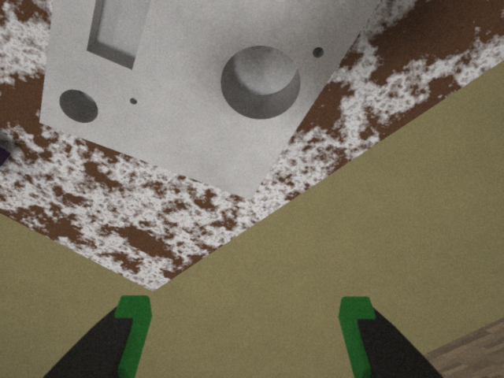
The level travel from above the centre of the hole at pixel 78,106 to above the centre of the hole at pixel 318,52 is 15.1 centimetres.
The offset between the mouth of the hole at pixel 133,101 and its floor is 0.5 centimetres.
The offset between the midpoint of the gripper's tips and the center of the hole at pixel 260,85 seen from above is 1.0 centimetres.
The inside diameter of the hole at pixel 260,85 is 4.7 centimetres.
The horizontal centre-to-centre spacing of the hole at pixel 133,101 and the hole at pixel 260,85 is 8.0 centimetres.
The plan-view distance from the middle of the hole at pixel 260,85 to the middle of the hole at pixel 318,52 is 3.8 centimetres.
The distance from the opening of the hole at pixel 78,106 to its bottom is 2.7 centimetres.
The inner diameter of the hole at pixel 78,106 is 2.4 centimetres.
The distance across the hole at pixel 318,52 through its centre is 0.6 centimetres.
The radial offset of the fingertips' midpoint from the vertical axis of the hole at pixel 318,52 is 4.5 centimetres.
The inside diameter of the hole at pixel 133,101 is 0.4 centimetres.
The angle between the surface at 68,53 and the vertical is 90°.
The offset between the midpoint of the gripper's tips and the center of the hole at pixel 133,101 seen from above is 7.7 centimetres.
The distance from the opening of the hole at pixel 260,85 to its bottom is 3.2 centimetres.
